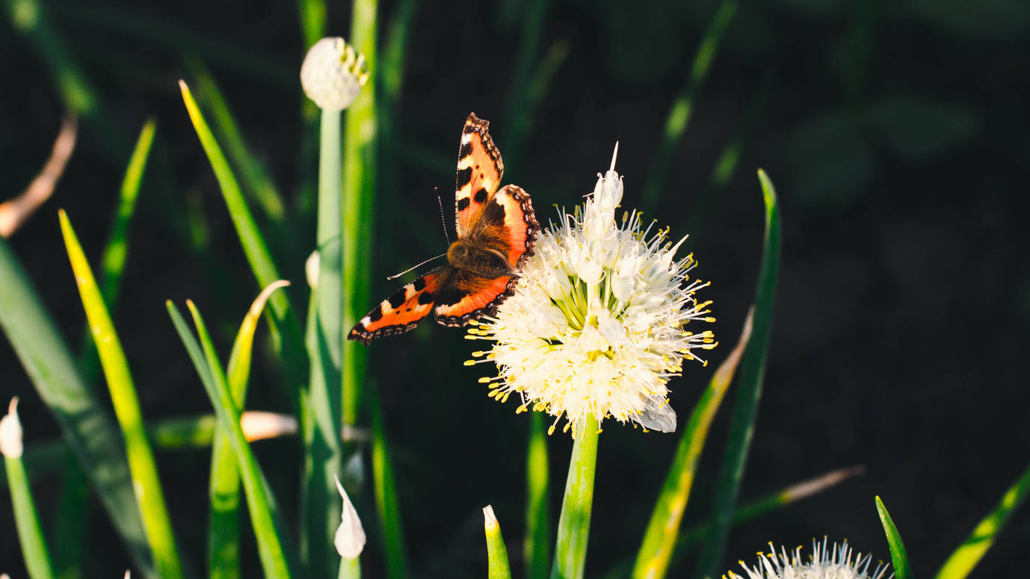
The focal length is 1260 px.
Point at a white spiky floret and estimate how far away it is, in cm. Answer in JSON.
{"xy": [598, 320], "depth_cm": 21.1}
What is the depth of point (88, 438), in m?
0.26
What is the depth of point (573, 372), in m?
0.21
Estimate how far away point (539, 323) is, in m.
0.21
